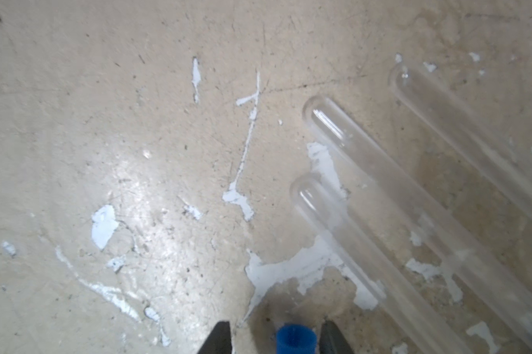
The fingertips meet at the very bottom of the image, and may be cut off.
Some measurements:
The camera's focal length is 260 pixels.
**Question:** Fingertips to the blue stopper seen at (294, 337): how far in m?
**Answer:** 0.018 meters

